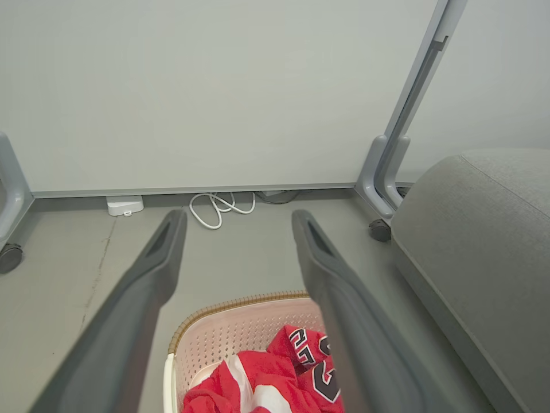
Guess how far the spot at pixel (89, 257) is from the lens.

Approximately 615 millimetres

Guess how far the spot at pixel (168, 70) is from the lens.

Approximately 556 millimetres

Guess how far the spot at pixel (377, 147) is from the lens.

Approximately 837 millimetres

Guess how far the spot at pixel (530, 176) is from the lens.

Approximately 472 millimetres

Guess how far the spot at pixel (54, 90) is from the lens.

Approximately 516 millimetres

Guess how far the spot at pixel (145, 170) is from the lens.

Approximately 687 millimetres

